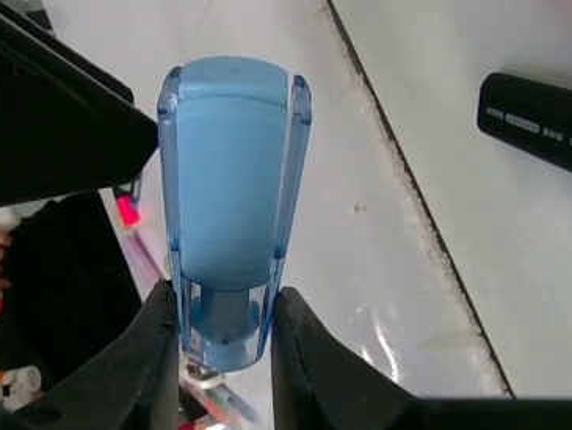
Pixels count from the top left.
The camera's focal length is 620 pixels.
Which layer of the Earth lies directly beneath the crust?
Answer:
The mantle
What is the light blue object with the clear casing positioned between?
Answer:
The black gripper fingers
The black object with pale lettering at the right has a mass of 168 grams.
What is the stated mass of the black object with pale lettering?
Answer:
The stated mass of the black object is 168 grams.
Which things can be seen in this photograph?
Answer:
The photograph shows a light blue plastic object with a clear casing, black gripper parts, a black object with pale lettering, a white surface, and assorted blurred items in the background.
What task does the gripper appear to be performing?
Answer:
The gripper appears to be grasping a light blue plastic object above a white surface.
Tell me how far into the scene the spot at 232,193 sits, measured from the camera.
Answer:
4.6 in
